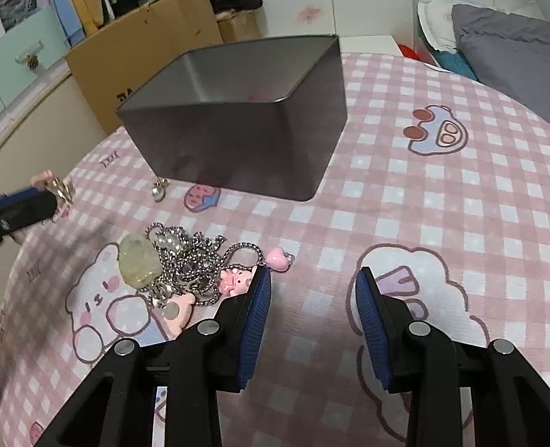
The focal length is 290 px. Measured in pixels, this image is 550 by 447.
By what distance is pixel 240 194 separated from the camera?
0.184 metres

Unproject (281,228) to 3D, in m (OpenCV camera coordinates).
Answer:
(0.004, 0.003, 0.159)

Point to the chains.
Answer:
[194, 261]

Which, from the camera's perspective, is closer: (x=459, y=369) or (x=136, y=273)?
(x=459, y=369)

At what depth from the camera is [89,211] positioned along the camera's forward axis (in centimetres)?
22.2

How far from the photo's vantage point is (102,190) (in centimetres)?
23.5

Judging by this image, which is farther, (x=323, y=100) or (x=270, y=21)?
(x=270, y=21)

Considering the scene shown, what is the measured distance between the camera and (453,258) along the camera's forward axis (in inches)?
4.76

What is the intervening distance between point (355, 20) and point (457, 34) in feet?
1.641

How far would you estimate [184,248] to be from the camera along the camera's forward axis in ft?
0.535

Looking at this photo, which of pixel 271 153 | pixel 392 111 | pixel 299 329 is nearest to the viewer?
pixel 299 329

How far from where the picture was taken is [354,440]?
0.088 m

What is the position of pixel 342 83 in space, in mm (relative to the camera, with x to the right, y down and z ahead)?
(44, -96, 176)

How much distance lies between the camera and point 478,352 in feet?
0.204

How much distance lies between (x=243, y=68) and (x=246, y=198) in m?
0.114

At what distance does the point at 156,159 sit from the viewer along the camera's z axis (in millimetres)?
200

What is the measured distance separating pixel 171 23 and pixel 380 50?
80.4 cm

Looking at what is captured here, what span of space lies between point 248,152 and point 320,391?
122 mm
